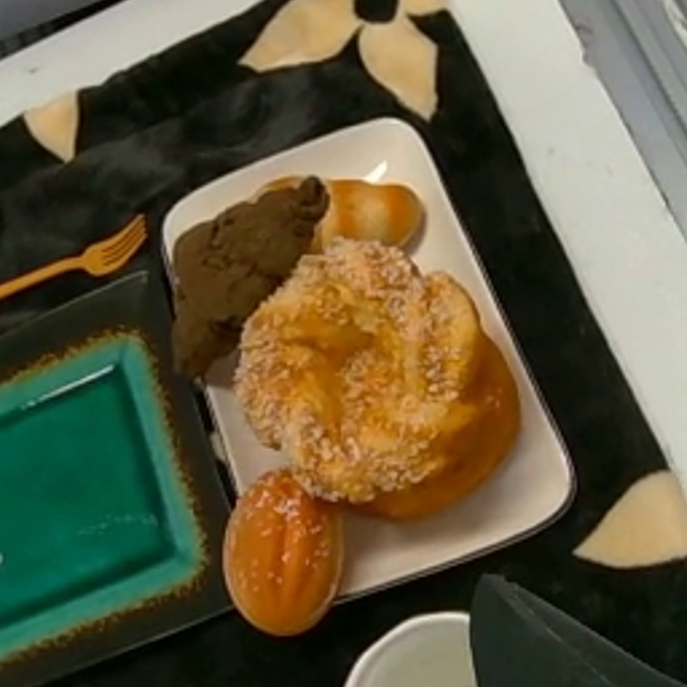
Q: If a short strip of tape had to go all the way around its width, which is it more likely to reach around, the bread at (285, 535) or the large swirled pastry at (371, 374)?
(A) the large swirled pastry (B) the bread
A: (B)
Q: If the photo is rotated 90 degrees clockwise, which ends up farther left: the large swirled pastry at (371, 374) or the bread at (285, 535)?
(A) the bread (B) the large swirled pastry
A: (A)
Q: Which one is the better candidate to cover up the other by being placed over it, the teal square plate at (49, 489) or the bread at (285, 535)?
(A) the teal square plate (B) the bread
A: (A)
